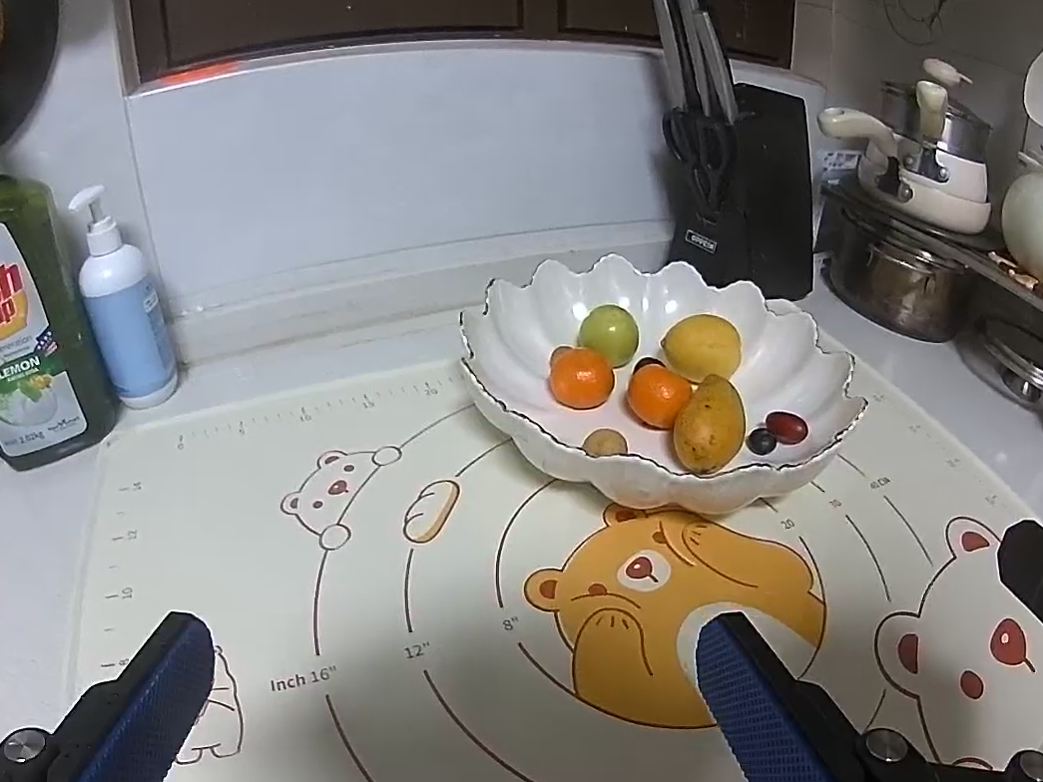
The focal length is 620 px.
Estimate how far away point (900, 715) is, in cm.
23.8
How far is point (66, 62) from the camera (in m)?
0.34
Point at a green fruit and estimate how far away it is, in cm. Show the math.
Position in the image: (609, 327)
Endpoints: (586, 317), (637, 350)
Apparent span = sqrt((637 - 586)^2 + (350 - 317)^2) = 61 px
Physical span: about 4.8 cm
Depth = focal length * physical span / apparent span = 620 * 4.8 / 61 = 48.8 cm
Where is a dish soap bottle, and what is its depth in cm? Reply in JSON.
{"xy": [4, 300], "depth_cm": 33.5}
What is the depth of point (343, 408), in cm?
46.4
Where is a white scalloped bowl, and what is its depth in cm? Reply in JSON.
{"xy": [509, 337], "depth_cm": 46.7}
